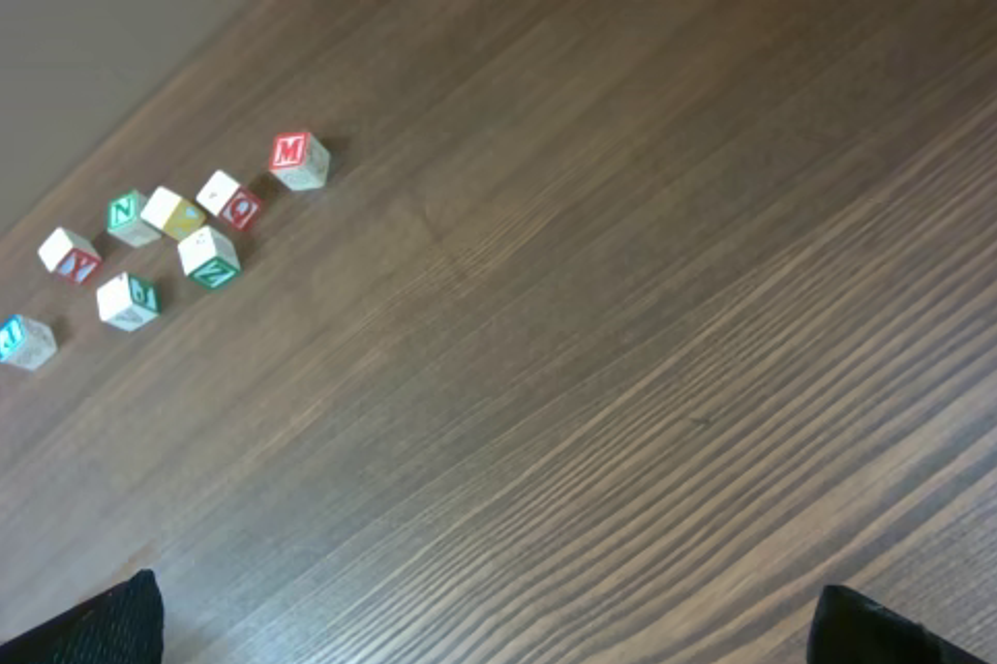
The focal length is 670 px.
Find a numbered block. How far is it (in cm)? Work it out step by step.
Pixel: (300, 158)
Opposite edges: (269, 161), (329, 161)
Span in the image = 329 − 269 = 60 px
Actual span ≈ 4.4 cm
Depth = focal length × actual span / span in the image = 670 × 4.4 / 60 = 49.1 cm
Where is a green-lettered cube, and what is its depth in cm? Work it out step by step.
Pixel: (127, 226)
Opposite edges: (120, 198), (140, 245)
Span in the image = √((140 − 120)² + (245 − 198)²) = 51 px
Actual span ≈ 4.0 cm
Depth = focal length × actual span / span in the image = 670 × 4.0 / 51 = 52.5 cm
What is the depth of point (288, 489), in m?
0.45
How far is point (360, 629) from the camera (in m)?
0.40
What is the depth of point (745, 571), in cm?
34.1
